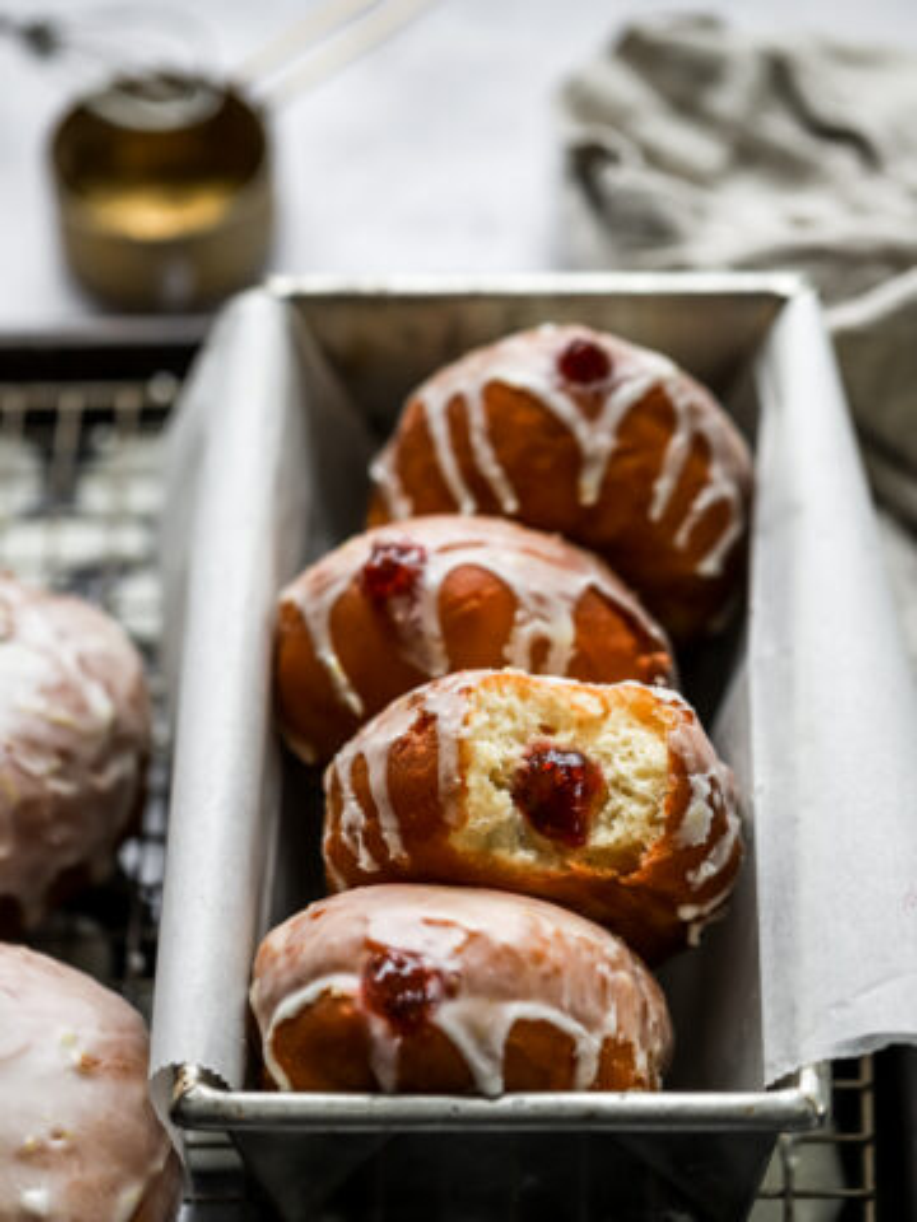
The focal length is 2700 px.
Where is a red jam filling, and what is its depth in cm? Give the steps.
Location: (556, 793)
Endpoints: (541, 744), (576, 846)
Span in pixels = sqrt((576 - 541)^2 + (846 - 744)^2) = 108 px
Real span ≈ 2.1 cm
Distance from the camera = focal length * real span / span in pixels = 2700 * 2.1 / 108 = 52.5 cm
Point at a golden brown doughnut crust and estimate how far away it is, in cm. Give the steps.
Location: (452, 999)
Endpoints: (253, 983), (666, 1009)
Span in pixels = sqrt((666 - 253)^2 + (1009 - 983)^2) = 414 px
Real span ≈ 7.8 cm
Distance from the camera = focal length * real span / span in pixels = 2700 * 7.8 / 414 = 50.9 cm
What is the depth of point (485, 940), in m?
0.508
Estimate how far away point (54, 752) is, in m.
0.609
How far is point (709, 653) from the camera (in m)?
0.647
